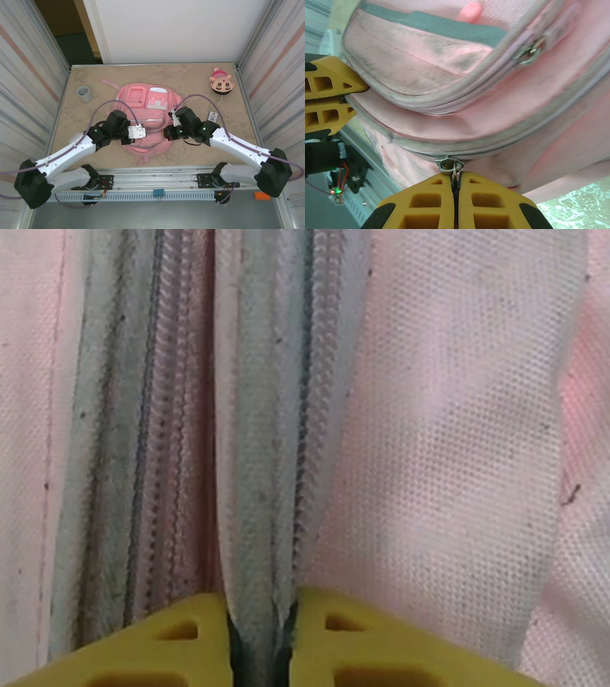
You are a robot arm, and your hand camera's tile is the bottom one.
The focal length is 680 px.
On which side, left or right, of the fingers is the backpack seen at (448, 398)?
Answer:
Right
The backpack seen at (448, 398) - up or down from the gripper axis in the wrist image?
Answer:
Up
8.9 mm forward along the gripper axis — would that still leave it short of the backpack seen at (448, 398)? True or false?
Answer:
True
